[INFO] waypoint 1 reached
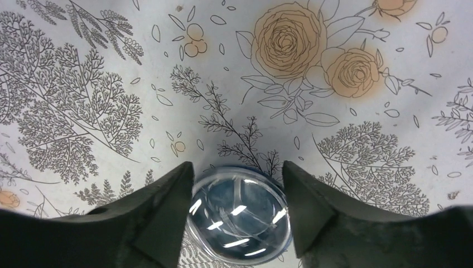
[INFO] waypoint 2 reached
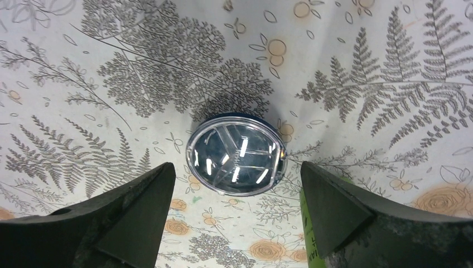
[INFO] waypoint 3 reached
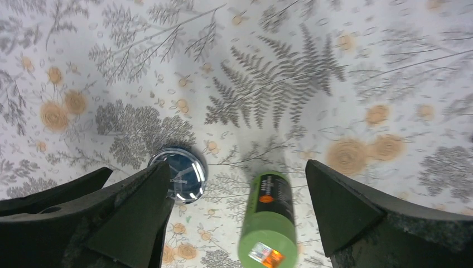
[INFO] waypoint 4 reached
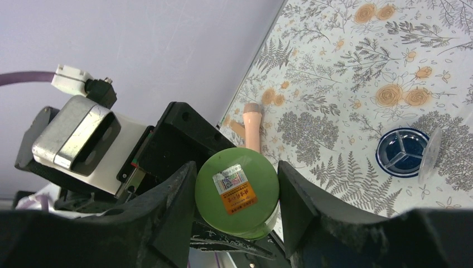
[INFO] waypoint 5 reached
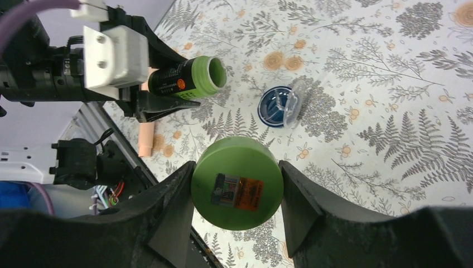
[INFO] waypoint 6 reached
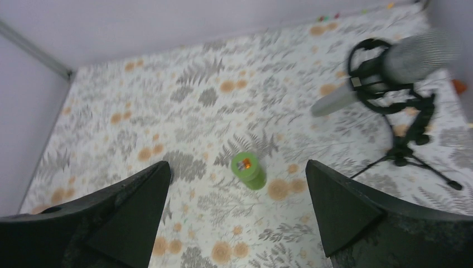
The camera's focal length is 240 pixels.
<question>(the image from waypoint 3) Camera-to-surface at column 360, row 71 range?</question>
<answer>~0.239 m</answer>
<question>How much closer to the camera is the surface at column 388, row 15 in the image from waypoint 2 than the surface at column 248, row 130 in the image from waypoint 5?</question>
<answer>0.312 m</answer>
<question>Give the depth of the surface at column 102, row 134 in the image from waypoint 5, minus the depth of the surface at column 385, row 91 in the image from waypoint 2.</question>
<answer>0.483 m</answer>
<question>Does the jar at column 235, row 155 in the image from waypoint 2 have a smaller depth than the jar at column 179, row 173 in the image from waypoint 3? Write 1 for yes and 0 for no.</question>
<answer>1</answer>
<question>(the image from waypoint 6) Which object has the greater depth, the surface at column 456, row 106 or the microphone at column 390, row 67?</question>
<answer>the surface at column 456, row 106</answer>
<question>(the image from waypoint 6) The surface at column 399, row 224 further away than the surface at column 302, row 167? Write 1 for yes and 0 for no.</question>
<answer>0</answer>
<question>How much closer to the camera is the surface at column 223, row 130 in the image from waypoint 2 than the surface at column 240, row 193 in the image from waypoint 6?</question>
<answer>0.359 m</answer>
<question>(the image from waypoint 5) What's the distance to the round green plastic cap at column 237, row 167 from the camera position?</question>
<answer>~0.118 m</answer>
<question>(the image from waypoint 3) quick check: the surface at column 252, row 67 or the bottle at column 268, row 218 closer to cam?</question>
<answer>the bottle at column 268, row 218</answer>
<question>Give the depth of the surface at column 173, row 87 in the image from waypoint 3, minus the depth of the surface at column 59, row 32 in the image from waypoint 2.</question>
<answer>0.119 m</answer>
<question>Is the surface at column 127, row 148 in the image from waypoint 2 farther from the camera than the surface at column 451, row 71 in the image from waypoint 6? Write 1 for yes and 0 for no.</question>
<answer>0</answer>
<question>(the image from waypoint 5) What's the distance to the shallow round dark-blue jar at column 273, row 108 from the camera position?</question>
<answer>~0.414 m</answer>
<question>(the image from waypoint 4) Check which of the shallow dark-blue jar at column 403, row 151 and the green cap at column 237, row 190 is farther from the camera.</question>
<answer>the shallow dark-blue jar</answer>
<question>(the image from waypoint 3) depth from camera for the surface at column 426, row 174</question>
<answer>~0.260 m</answer>
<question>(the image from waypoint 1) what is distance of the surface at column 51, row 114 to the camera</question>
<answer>~0.163 m</answer>
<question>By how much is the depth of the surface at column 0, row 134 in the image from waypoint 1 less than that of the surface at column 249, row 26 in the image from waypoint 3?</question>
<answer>0.069 m</answer>
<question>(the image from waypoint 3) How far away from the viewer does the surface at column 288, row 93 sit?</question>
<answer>~0.256 m</answer>
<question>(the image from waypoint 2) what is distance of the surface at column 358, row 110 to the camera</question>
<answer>~0.164 m</answer>
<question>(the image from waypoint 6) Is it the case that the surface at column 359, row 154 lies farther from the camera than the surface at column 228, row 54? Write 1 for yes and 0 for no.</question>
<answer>0</answer>
